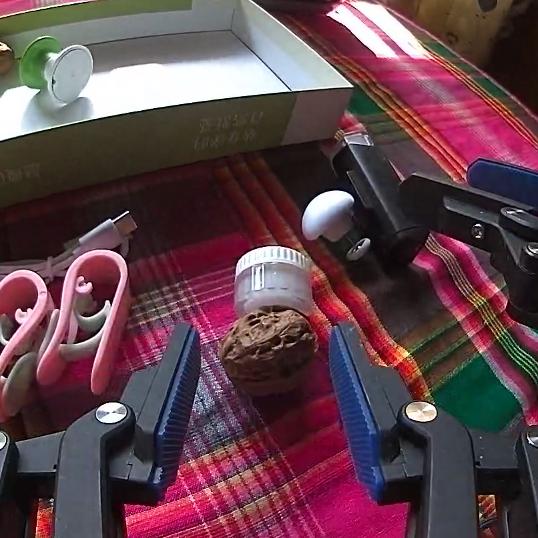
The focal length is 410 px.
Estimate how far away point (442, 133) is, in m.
0.273
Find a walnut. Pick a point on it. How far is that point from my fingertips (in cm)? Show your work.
Where the fingertips would meet: pixel (263, 335), depth ≈ 13.1 cm
Walnut: pixel (270, 348), depth ≈ 11.7 cm
Forward = object depth − fingertip depth = 11.7 − 13.1 = -1.4 cm
Right of the fingertips ≈ 0.2 cm
Down from the fingertips ≈ 0.0 cm
Distance = √(forward² + right² + down²) = √((-1.4)² + 0.2² + 0.0²) = 1.4 cm
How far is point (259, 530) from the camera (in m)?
0.102
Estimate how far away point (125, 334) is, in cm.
13.6
